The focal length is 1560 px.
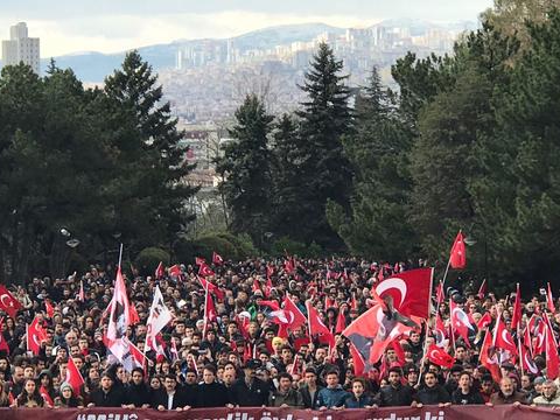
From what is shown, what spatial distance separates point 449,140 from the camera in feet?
177

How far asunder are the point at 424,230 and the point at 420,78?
8.21 m

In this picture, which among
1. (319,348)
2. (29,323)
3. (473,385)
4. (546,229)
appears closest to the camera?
(473,385)

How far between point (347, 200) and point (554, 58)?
3674 centimetres

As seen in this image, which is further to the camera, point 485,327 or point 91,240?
point 91,240

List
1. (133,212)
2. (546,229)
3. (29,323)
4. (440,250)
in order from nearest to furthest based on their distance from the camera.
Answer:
(29,323), (546,229), (440,250), (133,212)

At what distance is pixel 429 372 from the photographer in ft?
58.7

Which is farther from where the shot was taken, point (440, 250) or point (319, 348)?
point (440, 250)

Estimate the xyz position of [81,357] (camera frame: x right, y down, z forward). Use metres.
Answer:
(-2.61, 1.94, 20.56)

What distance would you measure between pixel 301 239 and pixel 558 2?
18.8 metres

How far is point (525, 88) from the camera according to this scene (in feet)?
144

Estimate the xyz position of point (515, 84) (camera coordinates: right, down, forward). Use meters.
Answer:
(6.92, -3.69, 46.02)

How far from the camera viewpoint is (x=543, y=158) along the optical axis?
4205cm

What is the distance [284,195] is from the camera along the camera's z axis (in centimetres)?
7906

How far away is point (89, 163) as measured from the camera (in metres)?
62.2

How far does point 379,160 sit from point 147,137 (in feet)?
64.7

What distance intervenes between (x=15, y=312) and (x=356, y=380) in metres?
15.1

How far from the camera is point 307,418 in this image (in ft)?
56.9

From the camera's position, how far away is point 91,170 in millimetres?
62358

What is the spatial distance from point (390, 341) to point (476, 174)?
32.9 meters

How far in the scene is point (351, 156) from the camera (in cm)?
6805

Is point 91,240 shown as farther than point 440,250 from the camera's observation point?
Yes

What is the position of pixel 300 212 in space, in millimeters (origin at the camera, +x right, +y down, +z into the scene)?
(1031, 147, 78995)
